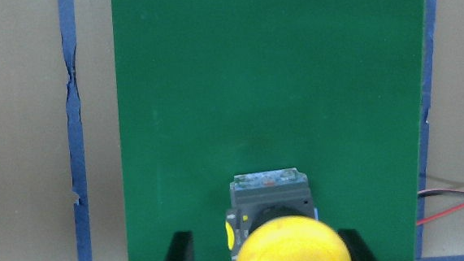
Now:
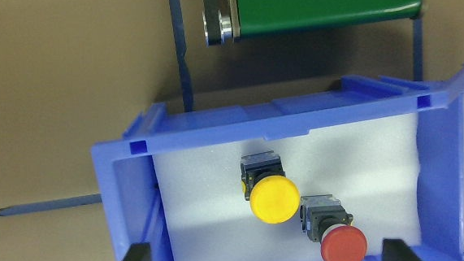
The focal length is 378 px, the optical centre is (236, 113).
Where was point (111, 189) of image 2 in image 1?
out of view
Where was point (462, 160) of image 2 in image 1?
out of view
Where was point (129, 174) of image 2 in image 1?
out of view
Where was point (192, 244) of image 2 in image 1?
out of view
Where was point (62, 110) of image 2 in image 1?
out of view
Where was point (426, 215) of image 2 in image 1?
out of view
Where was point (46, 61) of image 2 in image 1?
out of view
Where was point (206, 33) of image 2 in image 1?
out of view
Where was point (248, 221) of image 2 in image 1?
out of view
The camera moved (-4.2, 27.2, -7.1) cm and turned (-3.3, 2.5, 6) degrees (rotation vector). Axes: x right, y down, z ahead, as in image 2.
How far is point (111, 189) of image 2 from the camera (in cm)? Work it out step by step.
In image 1: out of view, so can't triangulate
Depth by eye ≈ 24.3 cm
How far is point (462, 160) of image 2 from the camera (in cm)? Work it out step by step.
In image 1: out of view, so can't triangulate
Depth by eye ≈ 33.3 cm
